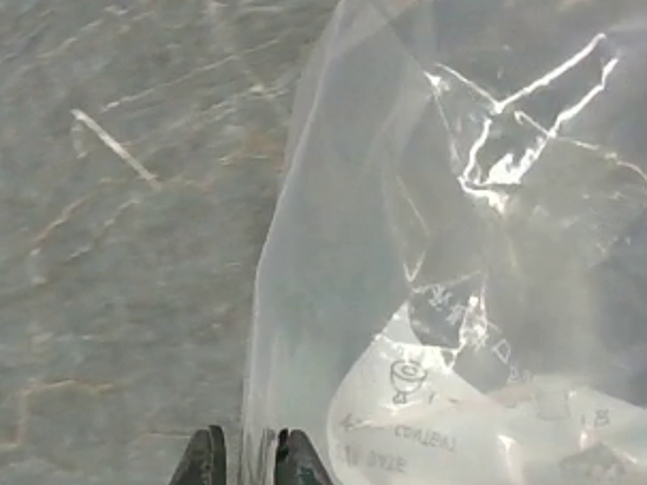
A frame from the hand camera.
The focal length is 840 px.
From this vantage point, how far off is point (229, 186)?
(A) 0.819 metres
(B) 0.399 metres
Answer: B
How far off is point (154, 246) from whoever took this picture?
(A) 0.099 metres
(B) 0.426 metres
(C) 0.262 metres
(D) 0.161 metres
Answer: B
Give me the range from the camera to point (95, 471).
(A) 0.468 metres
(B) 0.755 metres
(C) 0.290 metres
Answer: A
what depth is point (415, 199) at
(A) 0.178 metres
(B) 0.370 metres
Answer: B
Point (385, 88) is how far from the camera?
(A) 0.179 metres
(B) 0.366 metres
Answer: B
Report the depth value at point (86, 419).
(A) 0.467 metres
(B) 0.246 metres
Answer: A
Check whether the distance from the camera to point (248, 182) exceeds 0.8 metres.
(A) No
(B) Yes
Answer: A
